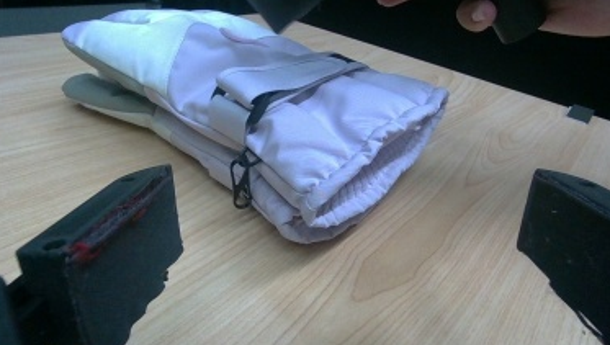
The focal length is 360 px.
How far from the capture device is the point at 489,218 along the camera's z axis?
0.684 ft

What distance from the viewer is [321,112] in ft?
0.54

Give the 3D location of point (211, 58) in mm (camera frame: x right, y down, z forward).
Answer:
(-50, -62, 194)

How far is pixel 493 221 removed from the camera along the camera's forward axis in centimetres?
20.6

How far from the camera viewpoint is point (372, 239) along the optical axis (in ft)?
0.61

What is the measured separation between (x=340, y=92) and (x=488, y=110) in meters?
0.24

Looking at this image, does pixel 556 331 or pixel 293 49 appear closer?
pixel 556 331

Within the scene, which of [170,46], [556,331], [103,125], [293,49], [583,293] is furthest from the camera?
[103,125]

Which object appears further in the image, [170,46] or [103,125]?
[103,125]

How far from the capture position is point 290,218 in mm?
158

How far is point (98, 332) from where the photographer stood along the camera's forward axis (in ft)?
0.21

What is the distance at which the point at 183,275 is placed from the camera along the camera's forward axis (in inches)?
6.17

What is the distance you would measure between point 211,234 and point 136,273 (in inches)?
4.21

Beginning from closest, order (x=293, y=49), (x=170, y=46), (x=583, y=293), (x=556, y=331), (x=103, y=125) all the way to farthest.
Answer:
(x=583, y=293), (x=556, y=331), (x=170, y=46), (x=293, y=49), (x=103, y=125)

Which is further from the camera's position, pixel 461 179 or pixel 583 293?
pixel 461 179

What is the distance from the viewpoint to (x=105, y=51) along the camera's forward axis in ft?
0.71

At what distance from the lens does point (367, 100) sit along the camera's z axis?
16.7 centimetres

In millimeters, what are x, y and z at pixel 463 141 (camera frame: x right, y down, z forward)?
(131, -26, 289)

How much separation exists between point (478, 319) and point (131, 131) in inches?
9.53

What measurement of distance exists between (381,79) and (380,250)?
0.09 meters

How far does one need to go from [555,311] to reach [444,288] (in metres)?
0.05

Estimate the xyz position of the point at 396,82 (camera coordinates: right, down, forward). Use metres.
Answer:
(0.049, -0.048, 0.186)

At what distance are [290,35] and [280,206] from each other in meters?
0.42
